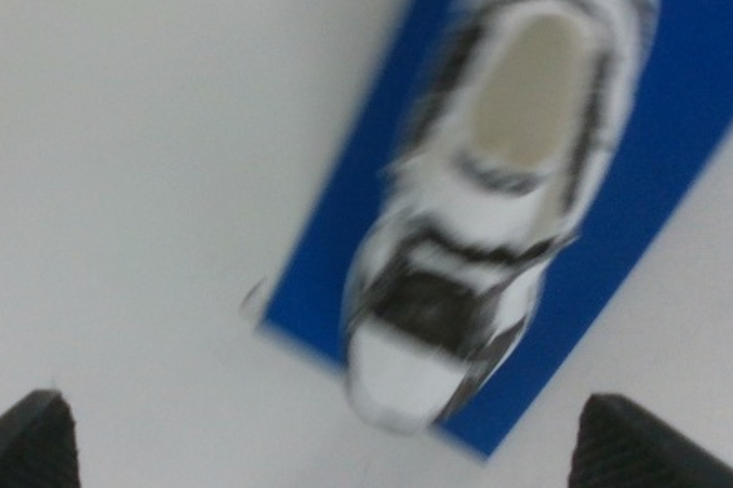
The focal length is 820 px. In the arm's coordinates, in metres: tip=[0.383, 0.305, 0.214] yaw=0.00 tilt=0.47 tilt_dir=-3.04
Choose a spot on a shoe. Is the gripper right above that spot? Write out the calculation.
Shoe: pixel (446, 237)
Spot straight below the gripper: (518, 186)
Error right in the image ≈ -0.018 m
Error up in the image ≈ -0.019 m
Image right, in the arm's axes = (cos(yaw), sin(yaw)) = (cos(0.00), sin(0.00)) = (1.000, 0.000)
Image up, in the arm's axes = (-sin(yaw), cos(yaw)) = (0.000, 1.000)
Move = error right × image right + error up × image up = -0.018 × (1.000, 0.000) + (-0.019) × (0.000, 1.000) = (-0.018, -0.019) m
Goal = tip + move = (0.383, 0.305) + (-0.018, -0.019) = (0.365, 0.286) m
Distance to move = √((-0.018)² + (-0.019)²) = 0.026 m
Lined up (within 0.02 m)? 0.026 ≥ 0.02, so no
